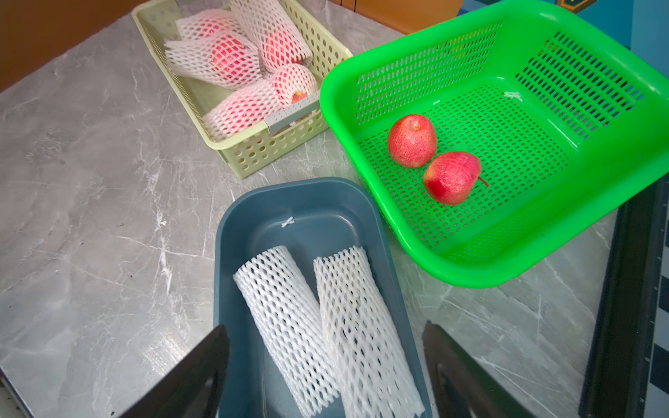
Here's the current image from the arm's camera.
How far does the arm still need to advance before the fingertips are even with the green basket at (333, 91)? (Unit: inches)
9.1
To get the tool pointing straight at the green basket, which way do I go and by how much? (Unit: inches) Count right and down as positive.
(0.2, -3.0)
